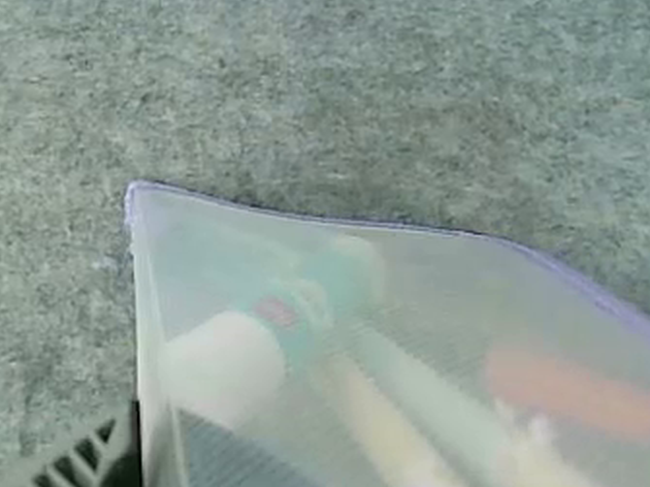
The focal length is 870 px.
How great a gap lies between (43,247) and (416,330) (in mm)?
120

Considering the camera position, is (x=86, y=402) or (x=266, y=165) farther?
(x=266, y=165)

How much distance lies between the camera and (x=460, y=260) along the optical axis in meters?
0.277

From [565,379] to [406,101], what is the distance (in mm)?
107

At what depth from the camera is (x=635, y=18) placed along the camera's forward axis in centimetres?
33.5

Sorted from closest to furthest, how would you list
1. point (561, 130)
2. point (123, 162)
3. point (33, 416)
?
point (33, 416)
point (123, 162)
point (561, 130)

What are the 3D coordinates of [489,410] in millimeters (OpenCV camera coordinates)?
(47, 48, 257)

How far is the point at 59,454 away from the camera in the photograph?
11.6 cm

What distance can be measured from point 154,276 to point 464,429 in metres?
0.099

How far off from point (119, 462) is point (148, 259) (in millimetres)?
152

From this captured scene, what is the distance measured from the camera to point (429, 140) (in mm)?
307

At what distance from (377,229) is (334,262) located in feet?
0.086

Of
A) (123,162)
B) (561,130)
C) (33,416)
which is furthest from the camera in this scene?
(561,130)

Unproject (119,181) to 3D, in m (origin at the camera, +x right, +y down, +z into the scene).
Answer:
(-0.068, -0.021, 0.284)

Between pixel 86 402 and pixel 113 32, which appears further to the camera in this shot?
pixel 113 32

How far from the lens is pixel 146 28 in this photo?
0.304 metres

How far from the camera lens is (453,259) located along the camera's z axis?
27.7 centimetres

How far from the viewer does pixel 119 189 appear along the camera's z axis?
0.283 metres

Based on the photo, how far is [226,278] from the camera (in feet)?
0.816

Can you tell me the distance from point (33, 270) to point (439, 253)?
128 mm

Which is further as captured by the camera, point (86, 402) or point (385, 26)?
point (385, 26)

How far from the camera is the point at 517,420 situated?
258 mm

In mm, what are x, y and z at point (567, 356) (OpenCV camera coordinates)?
(71, 34, 271)
